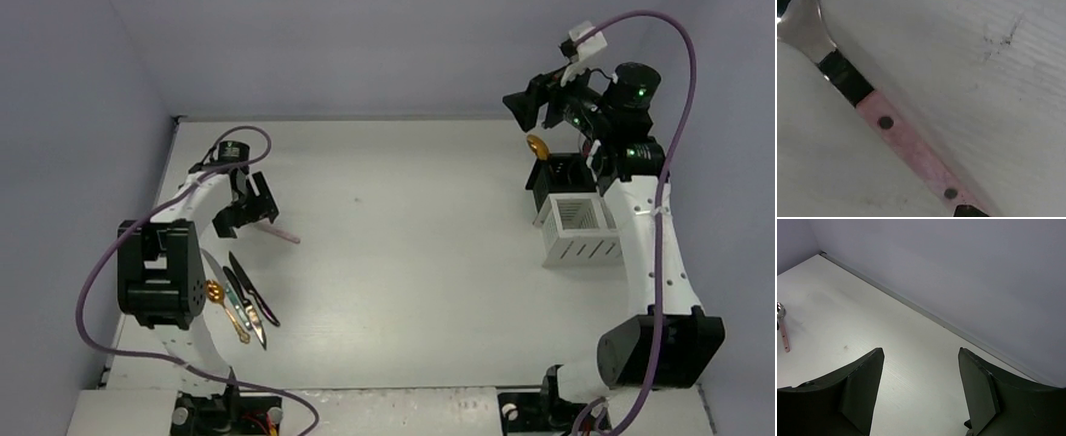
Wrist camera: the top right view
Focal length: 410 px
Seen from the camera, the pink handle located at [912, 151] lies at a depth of 18 centimeters.
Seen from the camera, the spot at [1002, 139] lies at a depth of 18 centimeters.
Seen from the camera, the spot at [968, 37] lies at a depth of 17 centimeters.
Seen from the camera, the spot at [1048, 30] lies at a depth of 17 centimeters.
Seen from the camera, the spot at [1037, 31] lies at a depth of 17 centimeters.
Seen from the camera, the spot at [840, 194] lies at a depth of 18 centimeters.
